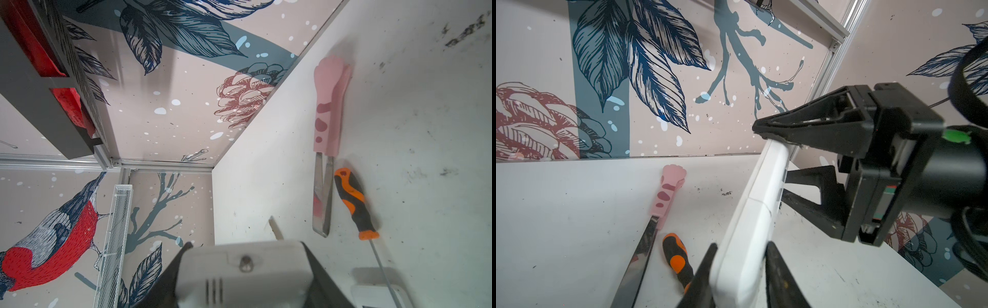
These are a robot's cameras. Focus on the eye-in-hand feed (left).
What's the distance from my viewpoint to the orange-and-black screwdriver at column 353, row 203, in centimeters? 20.2 cm
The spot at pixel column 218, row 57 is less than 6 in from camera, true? No
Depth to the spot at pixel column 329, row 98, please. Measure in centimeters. 23.4 cm
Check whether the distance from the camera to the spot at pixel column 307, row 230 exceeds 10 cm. Yes
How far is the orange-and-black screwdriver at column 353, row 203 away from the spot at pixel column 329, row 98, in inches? 5.0 in
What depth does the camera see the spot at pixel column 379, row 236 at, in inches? 7.3 in
